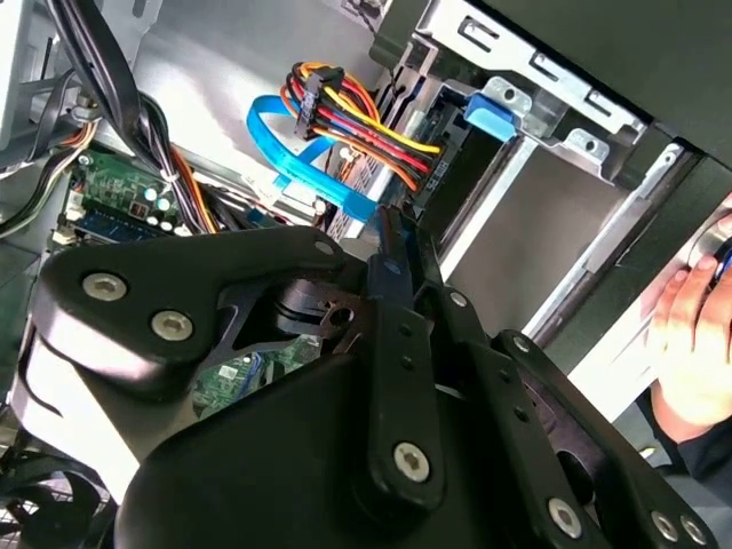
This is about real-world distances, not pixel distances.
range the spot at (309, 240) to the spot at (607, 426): 8.3 cm
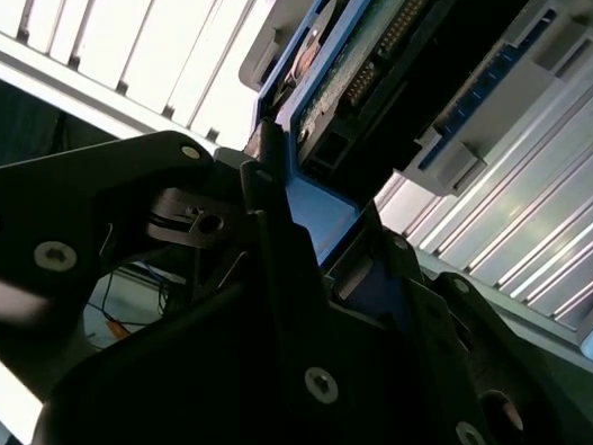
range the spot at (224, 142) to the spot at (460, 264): 25.4 cm
